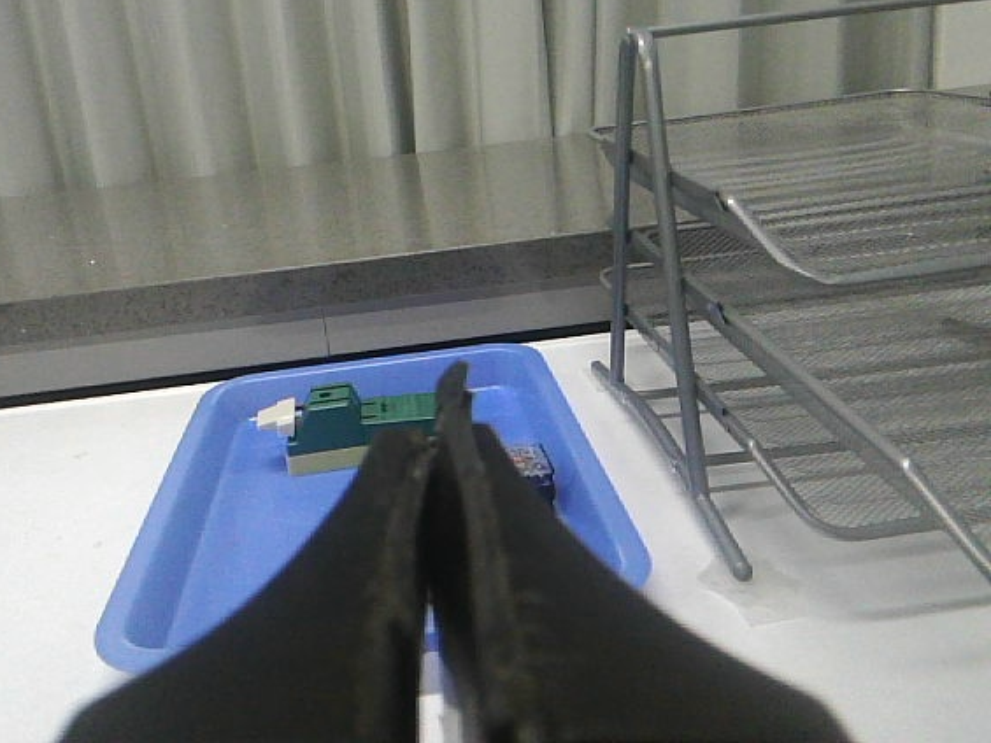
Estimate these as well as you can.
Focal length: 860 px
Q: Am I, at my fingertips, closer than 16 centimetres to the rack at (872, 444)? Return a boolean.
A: False
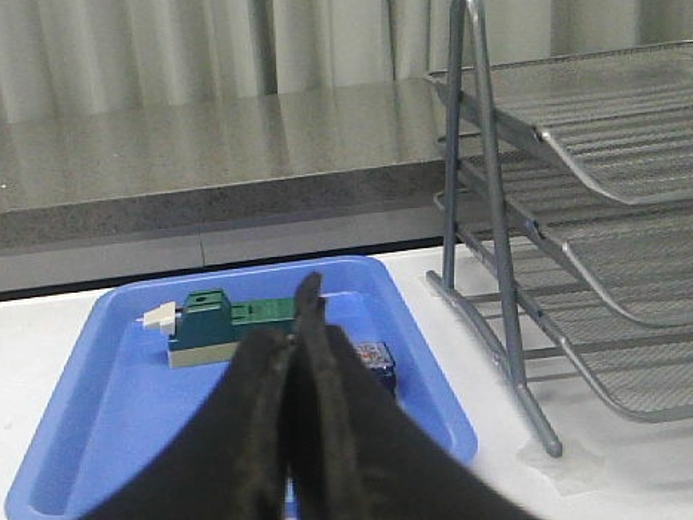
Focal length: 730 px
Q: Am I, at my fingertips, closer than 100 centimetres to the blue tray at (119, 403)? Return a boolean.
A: True
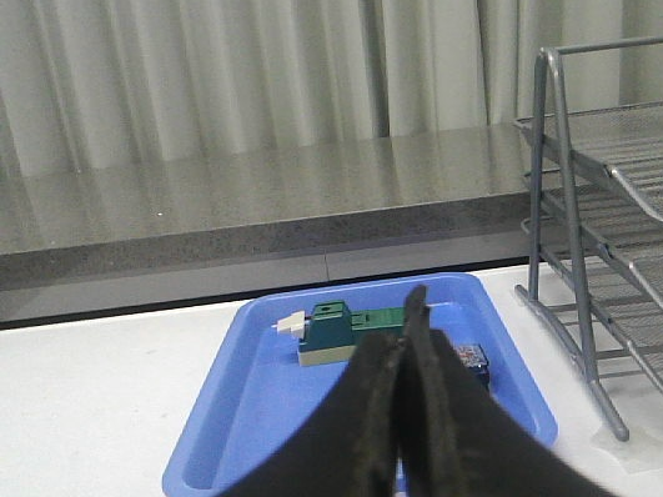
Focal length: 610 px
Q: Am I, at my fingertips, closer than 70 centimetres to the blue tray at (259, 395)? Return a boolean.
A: True
